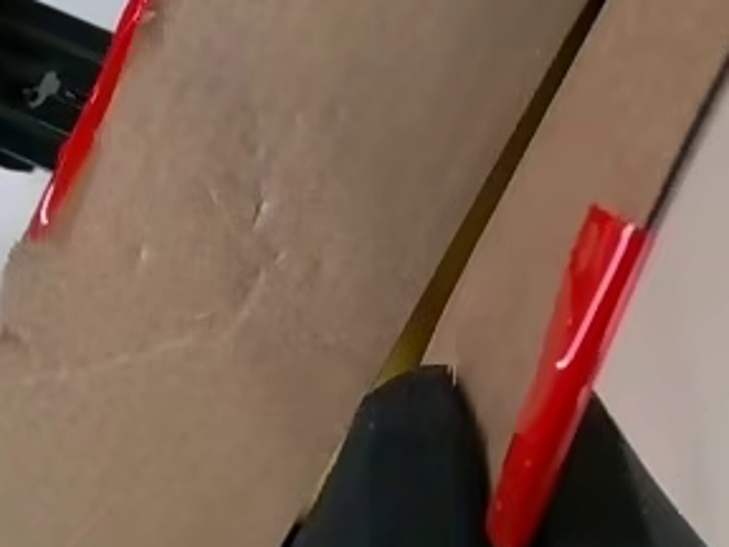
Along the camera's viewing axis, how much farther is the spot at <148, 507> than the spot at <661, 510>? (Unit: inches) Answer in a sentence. Behind the spot at <661, 510>, at a greater camera distance, sits the spot at <148, 507>, by 2 in.
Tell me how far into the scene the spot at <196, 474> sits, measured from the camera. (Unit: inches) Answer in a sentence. From the look of it, the spot at <196, 474> is 5 in from the camera.
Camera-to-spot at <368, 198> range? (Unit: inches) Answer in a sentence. Measured from the camera, the spot at <368, 198> is 4 in away.
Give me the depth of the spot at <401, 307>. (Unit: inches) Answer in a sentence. The estimated depth of the spot at <401, 307> from the camera is 4 in.
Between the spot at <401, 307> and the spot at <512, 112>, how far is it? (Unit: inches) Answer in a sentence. distance from the spot at <512, 112> to the spot at <401, 307> is roughly 1 in
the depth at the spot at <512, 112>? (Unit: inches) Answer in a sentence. From where the picture was taken, the spot at <512, 112> is about 4 in away.
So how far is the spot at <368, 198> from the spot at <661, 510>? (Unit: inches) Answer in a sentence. Measured in 3D, the distance from the spot at <368, 198> to the spot at <661, 510> is 2 in.
